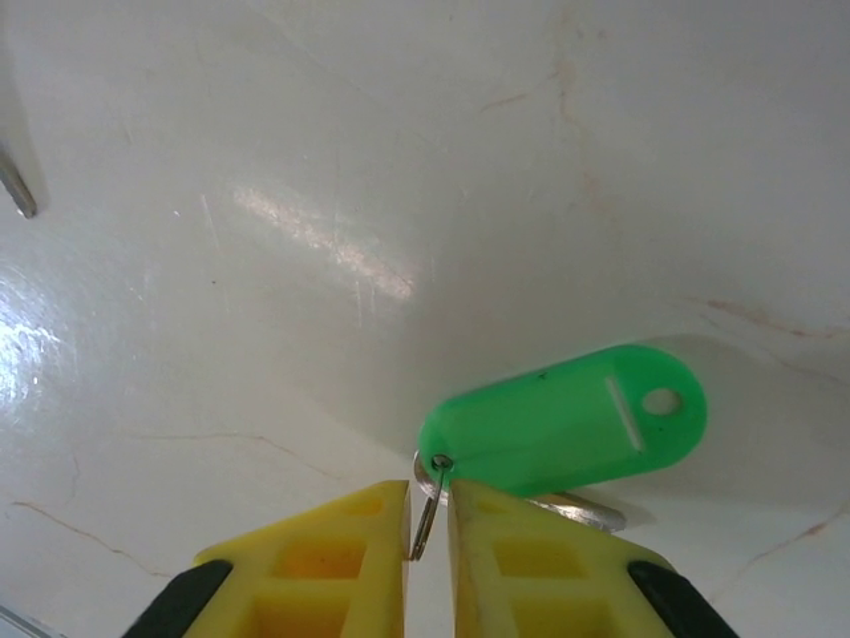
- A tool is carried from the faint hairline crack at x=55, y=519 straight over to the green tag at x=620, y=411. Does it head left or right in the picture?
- right
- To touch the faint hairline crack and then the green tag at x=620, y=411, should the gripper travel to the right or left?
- right
